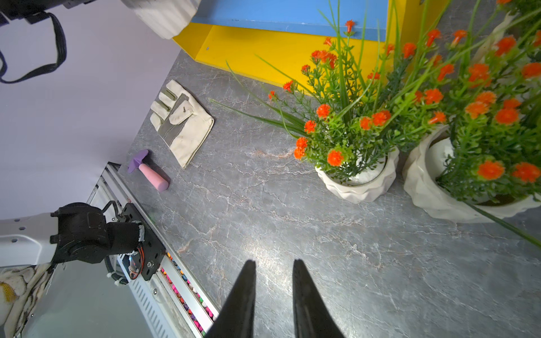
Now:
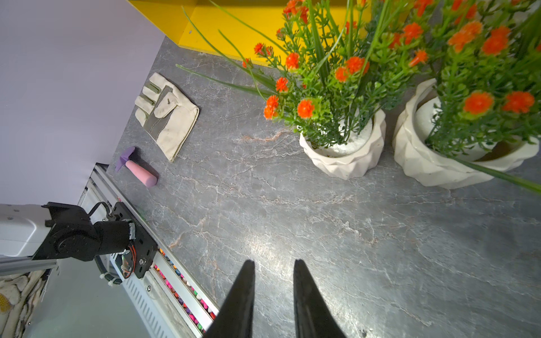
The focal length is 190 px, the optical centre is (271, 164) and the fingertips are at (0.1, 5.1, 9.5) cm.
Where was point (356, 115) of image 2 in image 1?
[373, 153]
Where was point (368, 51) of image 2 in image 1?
[389, 100]
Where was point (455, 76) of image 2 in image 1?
[469, 136]
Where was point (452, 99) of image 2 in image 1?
[465, 154]
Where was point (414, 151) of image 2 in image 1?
[425, 188]
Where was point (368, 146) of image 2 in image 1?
[382, 179]
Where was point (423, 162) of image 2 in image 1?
[433, 199]
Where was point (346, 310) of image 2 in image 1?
[350, 331]
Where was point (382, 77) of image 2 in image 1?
[401, 127]
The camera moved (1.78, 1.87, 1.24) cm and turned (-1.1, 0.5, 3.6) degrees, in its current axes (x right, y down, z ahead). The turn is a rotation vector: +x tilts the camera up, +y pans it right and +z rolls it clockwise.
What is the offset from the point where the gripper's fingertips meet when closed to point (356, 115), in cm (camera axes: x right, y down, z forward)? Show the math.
Same point in image 1: (373, 153)
Lens distortion: small, but non-square pixels can throw off triangulation
Depth by eye ≈ 14.8 cm
Right of the camera ≈ 6.6 cm
Down from the camera ≈ -3.6 cm
From the fingertips = (right, down, depth) − fingertips = (6.6, -3.6, 14.8) − (0.1, 5.1, 9.5) = (6.5, -8.7, 5.3) cm
Is that point where the fingertips would close? no
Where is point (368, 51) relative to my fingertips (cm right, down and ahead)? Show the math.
Same point in image 1: (389, 100)
Lens distortion: small
Corrected for the turn = (389, 100) rotated by (1.1, -0.5, -3.6) degrees = (383, 89)
Parallax in y = 89 − 51 = 38 px
Pixels from centre = 89 − 164 = -75 px
Depth = (focal length × move down − pixels from centre × move ahead) ÷ parallax = (190 × 1.87 − (-75) × 1.24) ÷ 38 = (355.3 − (-93)) ÷ 38 = 448.3 ÷ 38 = 11.8 cm
Right of the camera ≈ 6.0 cm
Down from the camera ≈ -6.5 cm
From the fingertips = (right, down, depth) − fingertips = (6.0, -6.5, 11.8) − (0.1, 5.1, 9.5) = (5.9, -11.6, 2.3) cm
Is that point where the fingertips would close? no
